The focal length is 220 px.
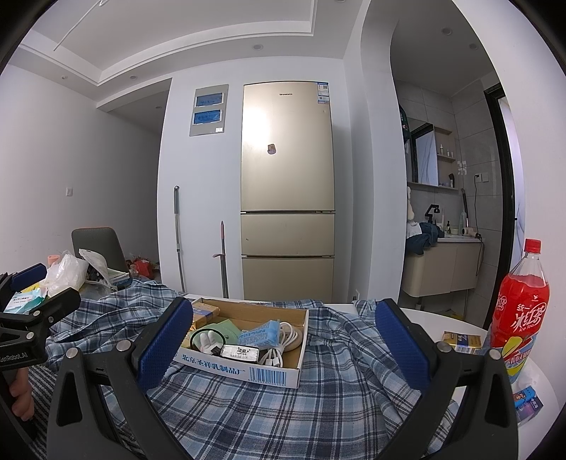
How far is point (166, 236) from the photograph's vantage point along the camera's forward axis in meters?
1.769

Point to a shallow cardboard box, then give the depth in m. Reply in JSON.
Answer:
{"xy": [275, 375], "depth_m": 0.243}

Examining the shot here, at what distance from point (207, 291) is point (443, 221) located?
2212mm

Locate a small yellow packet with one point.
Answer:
(463,341)

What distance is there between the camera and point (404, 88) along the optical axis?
1.517 m

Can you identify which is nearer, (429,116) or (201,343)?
(201,343)

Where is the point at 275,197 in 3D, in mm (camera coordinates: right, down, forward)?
(-36, -210, 1181)

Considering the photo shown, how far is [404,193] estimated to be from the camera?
1.207 metres

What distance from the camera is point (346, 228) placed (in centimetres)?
170.1

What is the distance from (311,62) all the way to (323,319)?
213.1 cm

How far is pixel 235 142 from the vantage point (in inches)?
65.18

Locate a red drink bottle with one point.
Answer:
(520,311)

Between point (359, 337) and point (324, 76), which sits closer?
point (359, 337)

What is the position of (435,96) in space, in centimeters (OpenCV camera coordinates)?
(161.0, -146.1, 149.0)

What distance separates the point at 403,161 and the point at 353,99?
2.243 ft

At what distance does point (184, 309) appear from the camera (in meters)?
0.092

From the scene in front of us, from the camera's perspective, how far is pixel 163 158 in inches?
66.83

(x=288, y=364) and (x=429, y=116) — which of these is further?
(x=429, y=116)

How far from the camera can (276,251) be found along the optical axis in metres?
1.213

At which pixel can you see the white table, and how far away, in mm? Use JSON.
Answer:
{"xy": [434, 318], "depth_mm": 395}

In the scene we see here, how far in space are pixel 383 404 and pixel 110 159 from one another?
11.419ft
